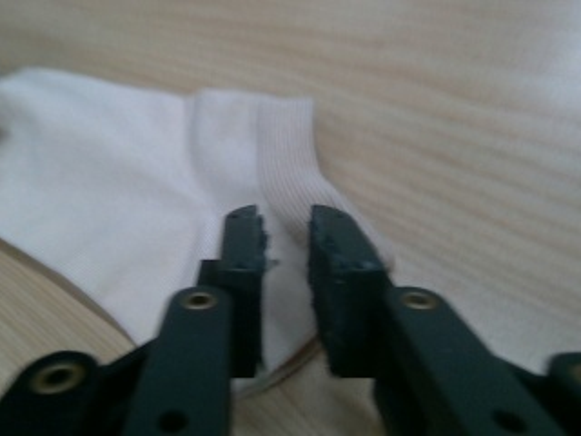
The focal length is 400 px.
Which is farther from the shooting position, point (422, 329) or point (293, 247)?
point (293, 247)

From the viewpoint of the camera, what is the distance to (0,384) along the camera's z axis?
114 mm

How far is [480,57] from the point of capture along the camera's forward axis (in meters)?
0.153

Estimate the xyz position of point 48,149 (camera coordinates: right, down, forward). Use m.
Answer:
(-0.093, -0.026, 0.143)

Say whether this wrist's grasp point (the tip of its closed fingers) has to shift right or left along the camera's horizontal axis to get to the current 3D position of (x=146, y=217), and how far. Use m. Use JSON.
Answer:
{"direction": "left", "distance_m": 0.041}

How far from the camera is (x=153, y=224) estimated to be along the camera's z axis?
4.42 inches

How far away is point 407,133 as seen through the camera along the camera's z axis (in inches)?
5.51

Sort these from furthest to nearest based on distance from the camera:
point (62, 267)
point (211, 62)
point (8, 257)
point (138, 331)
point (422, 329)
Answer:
1. point (211, 62)
2. point (8, 257)
3. point (62, 267)
4. point (138, 331)
5. point (422, 329)

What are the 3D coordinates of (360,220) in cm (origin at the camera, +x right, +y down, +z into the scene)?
(2.1, 0.1, 12.3)

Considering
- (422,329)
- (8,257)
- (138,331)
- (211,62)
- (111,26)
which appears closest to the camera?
(422,329)

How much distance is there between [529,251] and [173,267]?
0.097 m

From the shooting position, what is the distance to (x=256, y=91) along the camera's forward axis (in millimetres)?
161

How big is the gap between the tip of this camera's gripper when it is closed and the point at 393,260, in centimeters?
3.2

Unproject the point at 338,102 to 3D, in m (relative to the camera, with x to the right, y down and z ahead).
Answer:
(0.018, -0.044, 0.152)

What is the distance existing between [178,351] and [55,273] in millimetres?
90

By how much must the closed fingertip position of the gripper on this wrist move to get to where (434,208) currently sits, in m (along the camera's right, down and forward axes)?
(0.045, -0.009, 0.012)

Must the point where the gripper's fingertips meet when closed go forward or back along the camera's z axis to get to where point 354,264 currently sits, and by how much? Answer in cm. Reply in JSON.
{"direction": "back", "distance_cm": 3.8}

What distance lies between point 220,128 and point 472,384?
0.093 meters

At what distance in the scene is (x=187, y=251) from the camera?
0.103 metres

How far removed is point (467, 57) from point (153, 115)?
11.9 cm

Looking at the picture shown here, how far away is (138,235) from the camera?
0.366 ft

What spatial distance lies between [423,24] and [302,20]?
0.171 feet

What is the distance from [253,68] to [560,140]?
114mm

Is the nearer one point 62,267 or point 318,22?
point 62,267

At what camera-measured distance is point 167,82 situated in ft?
0.567

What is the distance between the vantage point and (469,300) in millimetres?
109

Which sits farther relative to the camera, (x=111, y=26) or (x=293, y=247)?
(x=111, y=26)
